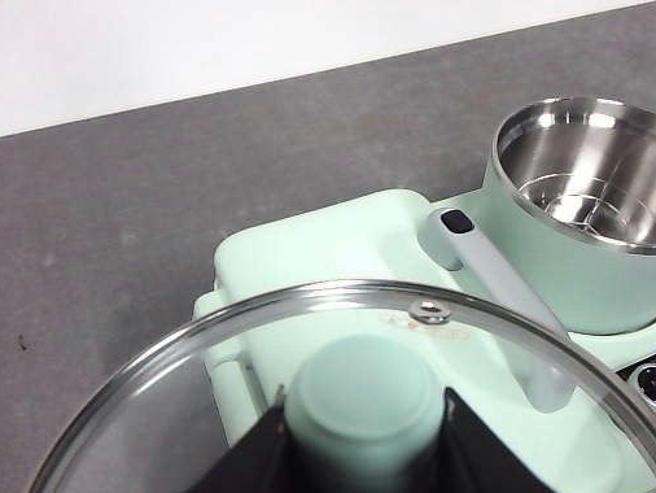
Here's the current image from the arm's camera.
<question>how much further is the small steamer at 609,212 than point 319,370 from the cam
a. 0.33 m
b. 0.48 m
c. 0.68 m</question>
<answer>a</answer>
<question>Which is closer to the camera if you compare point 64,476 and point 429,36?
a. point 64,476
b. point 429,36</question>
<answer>a</answer>
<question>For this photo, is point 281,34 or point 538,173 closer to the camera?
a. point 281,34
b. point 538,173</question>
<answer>b</answer>
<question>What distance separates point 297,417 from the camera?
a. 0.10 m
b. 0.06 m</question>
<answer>a</answer>
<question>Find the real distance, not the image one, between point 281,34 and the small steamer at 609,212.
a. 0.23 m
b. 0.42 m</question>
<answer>b</answer>
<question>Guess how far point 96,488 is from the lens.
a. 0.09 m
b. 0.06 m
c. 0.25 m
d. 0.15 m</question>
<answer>d</answer>
